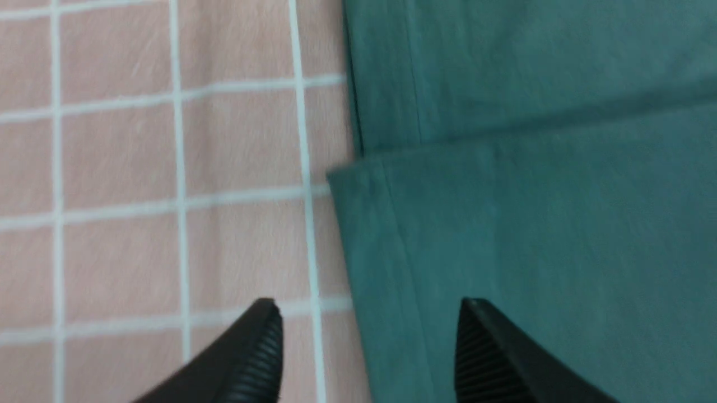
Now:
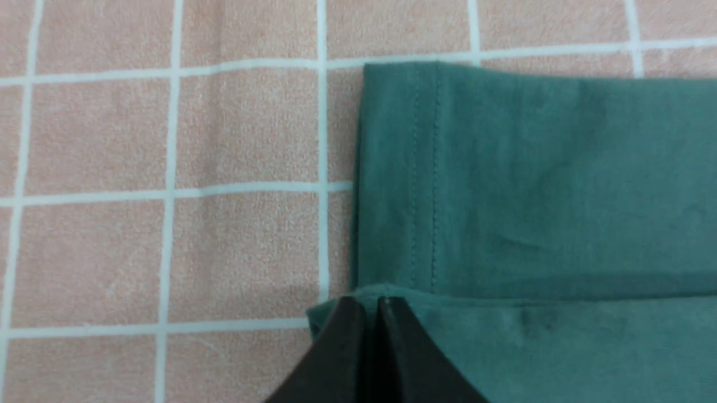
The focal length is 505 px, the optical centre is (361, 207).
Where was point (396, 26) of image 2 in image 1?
out of view
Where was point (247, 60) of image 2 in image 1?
out of view
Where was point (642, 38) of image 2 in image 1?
out of view
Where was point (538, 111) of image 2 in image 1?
out of view
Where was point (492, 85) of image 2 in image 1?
out of view
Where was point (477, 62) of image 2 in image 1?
out of view
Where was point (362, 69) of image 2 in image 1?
out of view
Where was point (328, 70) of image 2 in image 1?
out of view
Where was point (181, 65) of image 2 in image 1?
out of view
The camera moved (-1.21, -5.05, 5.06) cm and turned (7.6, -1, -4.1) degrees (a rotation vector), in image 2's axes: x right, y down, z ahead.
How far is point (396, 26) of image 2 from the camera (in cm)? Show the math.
Match in image 1: out of view, so can't triangulate
Depth ≈ 15.4 cm
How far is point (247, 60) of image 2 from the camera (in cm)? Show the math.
Match in image 1: out of view, so can't triangulate
Depth ≈ 15.4 cm
